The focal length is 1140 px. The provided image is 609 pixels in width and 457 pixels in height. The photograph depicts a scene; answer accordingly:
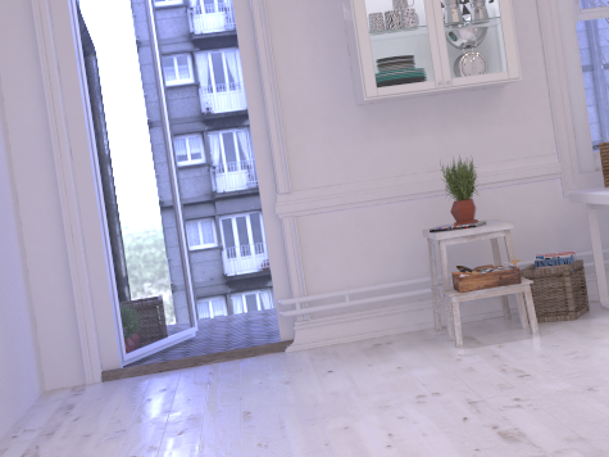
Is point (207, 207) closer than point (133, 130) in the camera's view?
No

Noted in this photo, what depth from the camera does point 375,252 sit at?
20.1 ft

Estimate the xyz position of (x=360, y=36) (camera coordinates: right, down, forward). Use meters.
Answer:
(0.28, -0.96, 5.66)

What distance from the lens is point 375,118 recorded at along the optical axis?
6.08 meters

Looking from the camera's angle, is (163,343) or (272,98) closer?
(272,98)

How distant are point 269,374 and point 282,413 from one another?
943mm

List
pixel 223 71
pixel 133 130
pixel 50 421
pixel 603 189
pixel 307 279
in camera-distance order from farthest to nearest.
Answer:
pixel 223 71, pixel 133 130, pixel 307 279, pixel 603 189, pixel 50 421

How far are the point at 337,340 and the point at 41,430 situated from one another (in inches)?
65.6

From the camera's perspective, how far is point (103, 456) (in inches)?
170

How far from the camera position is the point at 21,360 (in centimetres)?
555

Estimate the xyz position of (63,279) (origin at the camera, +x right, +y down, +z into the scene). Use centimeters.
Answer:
(-122, 25, 602)

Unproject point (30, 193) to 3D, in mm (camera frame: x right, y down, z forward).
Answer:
(-1381, -185, 5992)

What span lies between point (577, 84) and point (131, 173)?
8.43 ft

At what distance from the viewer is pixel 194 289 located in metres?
9.41

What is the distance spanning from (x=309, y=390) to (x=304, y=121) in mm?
1703

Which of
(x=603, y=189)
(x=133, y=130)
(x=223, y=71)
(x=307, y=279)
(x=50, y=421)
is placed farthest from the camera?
(x=223, y=71)

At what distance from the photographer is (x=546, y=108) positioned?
6132mm

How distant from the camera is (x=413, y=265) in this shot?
612cm

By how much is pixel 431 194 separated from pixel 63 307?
1988 mm

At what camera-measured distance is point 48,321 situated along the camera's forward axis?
6.03 metres

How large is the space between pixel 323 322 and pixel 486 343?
1059 mm

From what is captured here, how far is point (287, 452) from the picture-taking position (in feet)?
12.8

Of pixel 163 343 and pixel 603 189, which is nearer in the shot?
pixel 603 189
